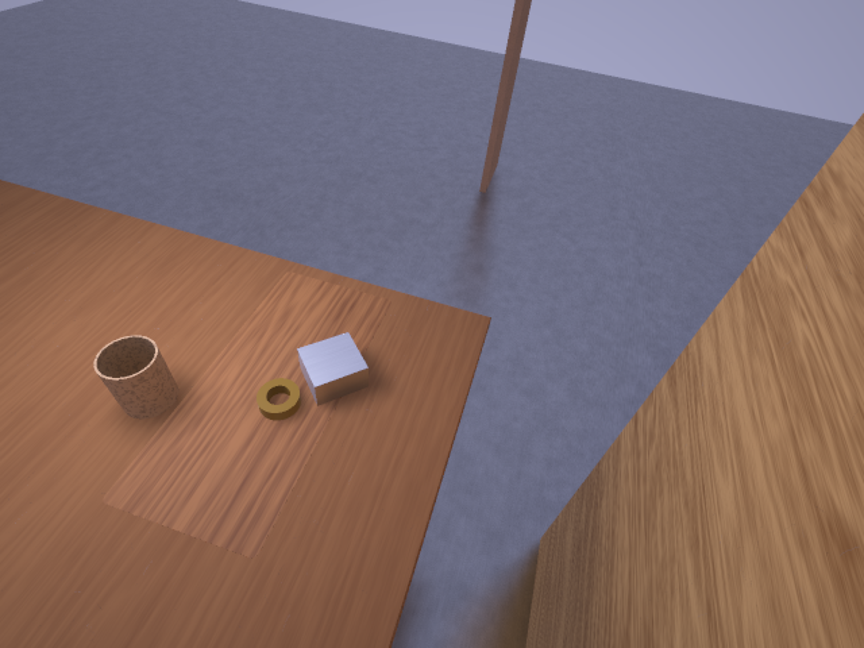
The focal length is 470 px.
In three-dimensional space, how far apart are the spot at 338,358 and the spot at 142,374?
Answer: 0.24 metres.
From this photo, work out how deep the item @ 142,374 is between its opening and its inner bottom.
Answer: 0.09 metres.
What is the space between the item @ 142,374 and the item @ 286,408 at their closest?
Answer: 0.11 metres.
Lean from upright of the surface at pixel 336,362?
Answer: 90 degrees.
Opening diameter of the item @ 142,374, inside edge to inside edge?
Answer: 0.07 metres.
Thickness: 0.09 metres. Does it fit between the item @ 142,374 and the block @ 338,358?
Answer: Yes.
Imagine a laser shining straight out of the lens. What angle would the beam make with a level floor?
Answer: 47 degrees.
